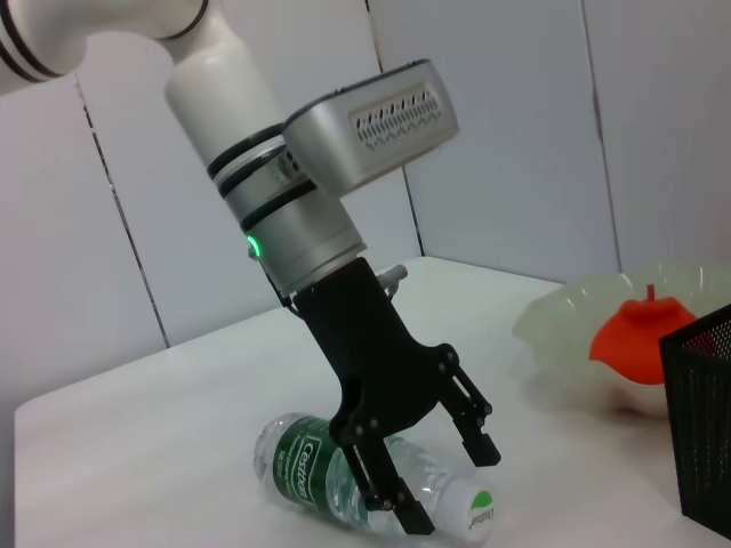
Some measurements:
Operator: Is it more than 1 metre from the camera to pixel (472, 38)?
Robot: no
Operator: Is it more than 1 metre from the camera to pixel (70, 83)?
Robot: no
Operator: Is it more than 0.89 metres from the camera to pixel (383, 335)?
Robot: no
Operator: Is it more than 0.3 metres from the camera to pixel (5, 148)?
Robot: yes
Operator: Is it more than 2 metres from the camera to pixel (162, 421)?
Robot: no
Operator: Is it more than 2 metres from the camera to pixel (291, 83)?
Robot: no
